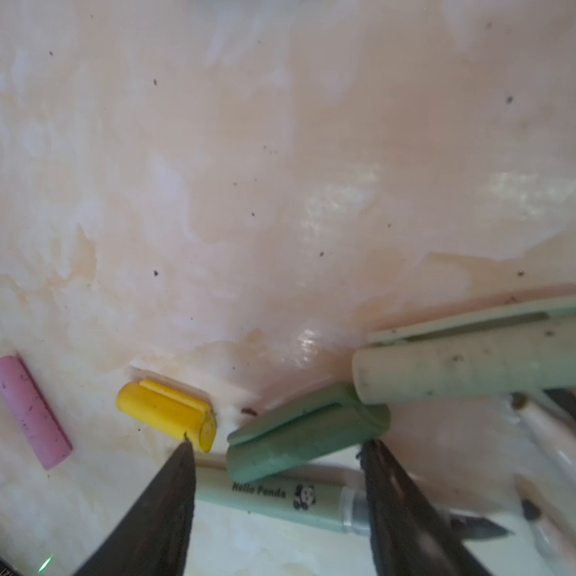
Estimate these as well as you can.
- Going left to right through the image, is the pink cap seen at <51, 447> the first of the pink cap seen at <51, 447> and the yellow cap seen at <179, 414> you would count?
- Yes.
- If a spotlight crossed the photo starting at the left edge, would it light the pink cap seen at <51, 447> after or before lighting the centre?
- Before.
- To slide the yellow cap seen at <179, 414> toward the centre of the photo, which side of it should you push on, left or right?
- Left.
